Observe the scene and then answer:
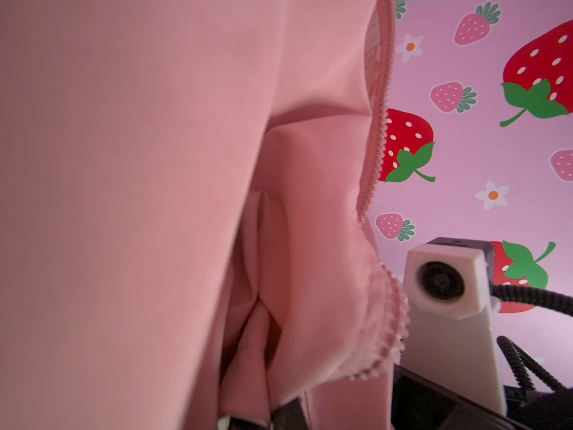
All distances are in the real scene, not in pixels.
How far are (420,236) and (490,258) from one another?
571 millimetres

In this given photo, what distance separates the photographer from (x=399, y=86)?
0.654 m

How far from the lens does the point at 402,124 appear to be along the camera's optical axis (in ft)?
2.147

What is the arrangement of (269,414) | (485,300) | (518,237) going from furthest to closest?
(518,237), (485,300), (269,414)

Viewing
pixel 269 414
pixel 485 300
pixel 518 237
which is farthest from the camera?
pixel 518 237

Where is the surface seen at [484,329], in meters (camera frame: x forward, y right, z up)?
(0.127, 0.099, -0.054)

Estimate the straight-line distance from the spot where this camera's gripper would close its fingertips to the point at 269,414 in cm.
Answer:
2.8

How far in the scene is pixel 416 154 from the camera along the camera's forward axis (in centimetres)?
64.6

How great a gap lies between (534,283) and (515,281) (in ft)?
0.109

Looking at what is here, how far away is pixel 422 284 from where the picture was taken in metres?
0.142

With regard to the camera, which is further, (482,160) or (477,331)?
(482,160)

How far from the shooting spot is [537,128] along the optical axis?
1.905 feet

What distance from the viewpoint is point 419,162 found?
0.645 m

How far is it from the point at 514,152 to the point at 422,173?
0.181 m

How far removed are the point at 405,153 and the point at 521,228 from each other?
0.969 ft

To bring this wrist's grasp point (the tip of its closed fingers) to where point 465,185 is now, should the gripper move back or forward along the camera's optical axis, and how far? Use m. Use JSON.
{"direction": "forward", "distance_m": 0.527}

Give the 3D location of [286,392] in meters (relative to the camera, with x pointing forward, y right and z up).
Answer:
(0.070, 0.000, -0.050)

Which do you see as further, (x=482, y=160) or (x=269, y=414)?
(x=482, y=160)

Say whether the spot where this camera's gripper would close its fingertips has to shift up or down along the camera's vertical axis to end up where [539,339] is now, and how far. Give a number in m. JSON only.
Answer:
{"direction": "down", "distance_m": 0.215}

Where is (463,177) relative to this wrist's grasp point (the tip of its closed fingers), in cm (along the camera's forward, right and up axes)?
(52.8, 43.1, 13.8)

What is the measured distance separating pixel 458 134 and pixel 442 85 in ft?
0.388

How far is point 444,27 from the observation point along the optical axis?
24.67 inches

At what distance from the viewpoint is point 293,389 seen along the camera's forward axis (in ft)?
0.233

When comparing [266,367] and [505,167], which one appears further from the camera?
[505,167]

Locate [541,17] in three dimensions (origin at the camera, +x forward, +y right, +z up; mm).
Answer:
(578, 538, 391)

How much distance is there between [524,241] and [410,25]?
0.553 metres

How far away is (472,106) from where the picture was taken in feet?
2.009
